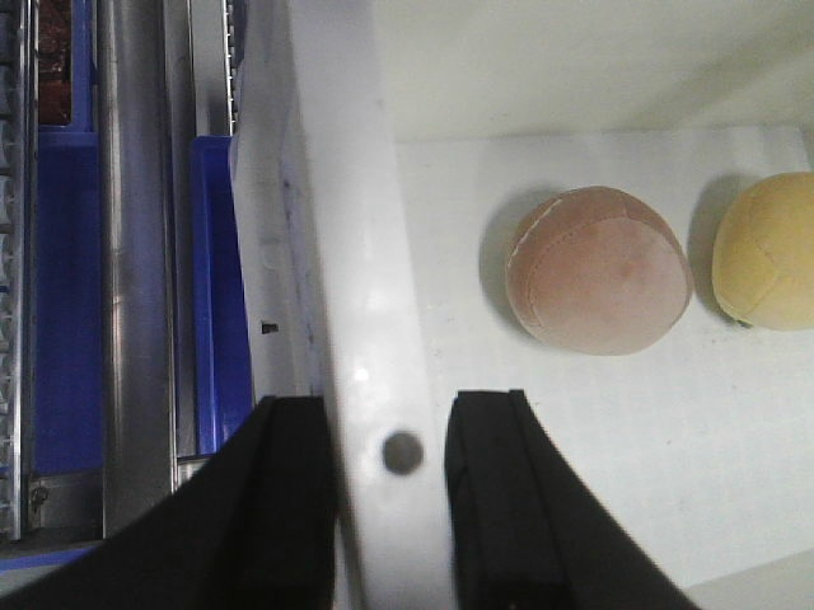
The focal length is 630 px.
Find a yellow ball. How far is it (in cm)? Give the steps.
Pixel: (765, 242)
Endpoints: (763, 181), (763, 325)
Apparent size = 325 − 181 = 144 px
Real size ≈ 7.7 cm
Distance = focal length × real size / apparent size = 630 × 7.7 / 144 = 33.7 cm
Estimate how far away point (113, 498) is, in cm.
32.1
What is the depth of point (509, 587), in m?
0.067
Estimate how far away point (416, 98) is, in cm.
28.2
